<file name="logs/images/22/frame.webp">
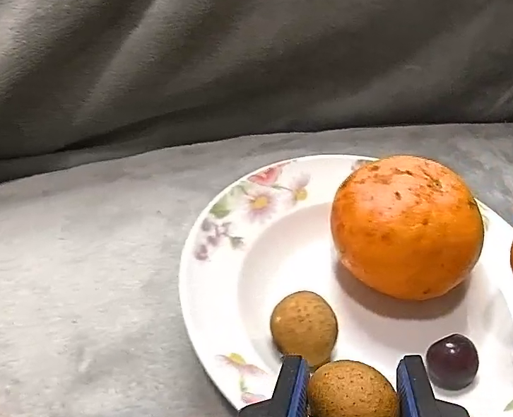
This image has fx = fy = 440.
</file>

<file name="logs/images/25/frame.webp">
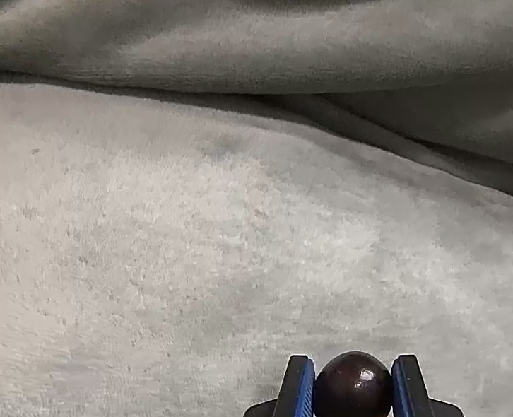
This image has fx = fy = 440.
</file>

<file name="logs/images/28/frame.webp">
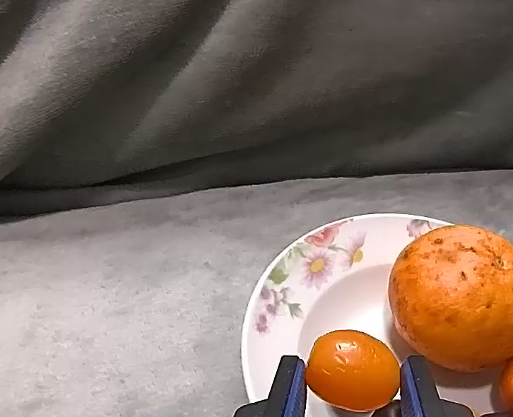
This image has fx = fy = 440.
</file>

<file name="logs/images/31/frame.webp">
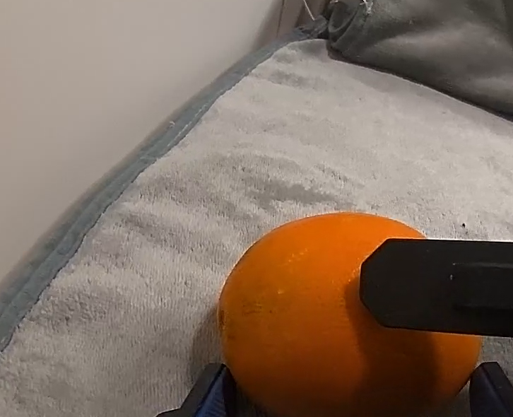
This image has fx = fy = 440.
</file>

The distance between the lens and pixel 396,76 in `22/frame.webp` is 32 centimetres.
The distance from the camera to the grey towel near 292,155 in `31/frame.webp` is 22 centimetres.
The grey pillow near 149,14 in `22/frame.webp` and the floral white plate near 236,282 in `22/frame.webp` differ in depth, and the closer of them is the floral white plate.
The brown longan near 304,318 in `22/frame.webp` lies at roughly 16 centimetres from the camera.
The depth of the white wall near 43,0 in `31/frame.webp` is 11 centimetres.
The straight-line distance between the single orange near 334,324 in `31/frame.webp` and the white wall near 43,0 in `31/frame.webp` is 13 centimetres.
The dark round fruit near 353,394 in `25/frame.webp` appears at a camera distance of 10 centimetres.
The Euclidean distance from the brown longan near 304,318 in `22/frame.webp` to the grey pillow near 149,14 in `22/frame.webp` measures 19 centimetres.
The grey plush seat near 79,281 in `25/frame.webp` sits 14 centimetres from the camera.
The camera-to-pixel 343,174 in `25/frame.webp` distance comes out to 22 centimetres.
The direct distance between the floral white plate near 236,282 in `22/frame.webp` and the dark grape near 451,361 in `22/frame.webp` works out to 10 centimetres.
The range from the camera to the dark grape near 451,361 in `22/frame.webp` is 16 centimetres.
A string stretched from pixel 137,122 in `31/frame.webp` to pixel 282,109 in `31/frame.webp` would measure 9 centimetres.
